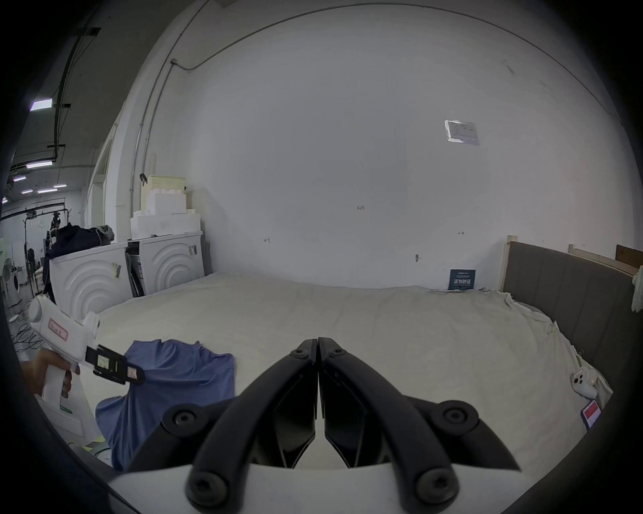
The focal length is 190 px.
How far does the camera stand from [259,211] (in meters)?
1.293

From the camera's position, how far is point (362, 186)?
1058mm

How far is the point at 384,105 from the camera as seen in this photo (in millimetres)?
905

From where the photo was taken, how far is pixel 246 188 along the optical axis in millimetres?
1292

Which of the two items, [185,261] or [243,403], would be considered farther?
[185,261]

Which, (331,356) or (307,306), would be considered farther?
(307,306)

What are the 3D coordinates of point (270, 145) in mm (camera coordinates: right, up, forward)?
(-369, 795, 1174)

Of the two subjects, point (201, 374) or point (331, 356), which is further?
point (201, 374)

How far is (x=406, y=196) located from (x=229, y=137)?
1.441 metres

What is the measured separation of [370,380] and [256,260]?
140.0 cm

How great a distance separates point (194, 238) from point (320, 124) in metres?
1.264

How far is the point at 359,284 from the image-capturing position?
116.2cm

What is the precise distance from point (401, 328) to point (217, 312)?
74.5 centimetres

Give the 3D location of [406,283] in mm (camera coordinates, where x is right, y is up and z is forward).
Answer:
(512, -158, 1074)

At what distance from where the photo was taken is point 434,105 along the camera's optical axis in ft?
2.647

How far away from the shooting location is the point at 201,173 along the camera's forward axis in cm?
142.1

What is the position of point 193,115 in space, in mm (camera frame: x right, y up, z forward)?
(-1385, 1526, 1356)

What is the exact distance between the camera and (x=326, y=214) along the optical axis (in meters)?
1.152

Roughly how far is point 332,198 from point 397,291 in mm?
664

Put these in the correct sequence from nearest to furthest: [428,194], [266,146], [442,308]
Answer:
[442,308] < [428,194] < [266,146]

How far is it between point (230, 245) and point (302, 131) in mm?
1024

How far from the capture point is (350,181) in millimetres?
1073

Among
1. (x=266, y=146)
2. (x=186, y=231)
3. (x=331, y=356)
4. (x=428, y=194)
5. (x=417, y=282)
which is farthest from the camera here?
(x=186, y=231)
